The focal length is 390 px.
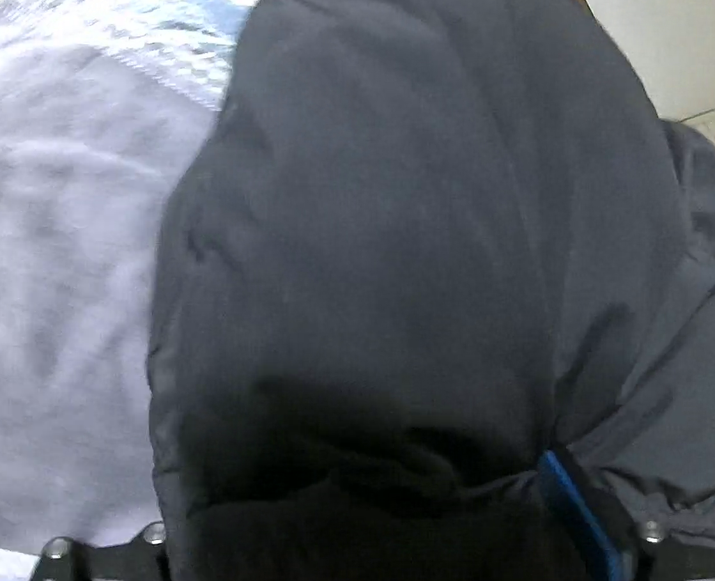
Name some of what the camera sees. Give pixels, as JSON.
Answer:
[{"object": "dark grey padded jacket", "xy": [424, 221]}, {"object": "white patterned bedspread", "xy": [15, 272]}]

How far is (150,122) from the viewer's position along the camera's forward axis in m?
0.097

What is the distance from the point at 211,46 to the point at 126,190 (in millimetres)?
83

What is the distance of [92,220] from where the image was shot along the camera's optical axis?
0.252 feet

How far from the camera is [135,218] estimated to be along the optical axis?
0.086 meters

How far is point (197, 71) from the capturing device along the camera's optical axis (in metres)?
0.118

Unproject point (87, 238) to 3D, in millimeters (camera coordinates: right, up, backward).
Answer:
(-63, 14, -75)

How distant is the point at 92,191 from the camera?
7.8 centimetres

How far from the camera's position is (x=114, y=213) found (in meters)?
0.082

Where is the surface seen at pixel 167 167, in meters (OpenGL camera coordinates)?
(-0.054, 0.036, -0.098)

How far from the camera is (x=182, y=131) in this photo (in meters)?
0.106

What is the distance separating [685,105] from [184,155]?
2.322 m

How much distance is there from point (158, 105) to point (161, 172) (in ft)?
0.087

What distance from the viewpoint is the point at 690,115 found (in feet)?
4.526
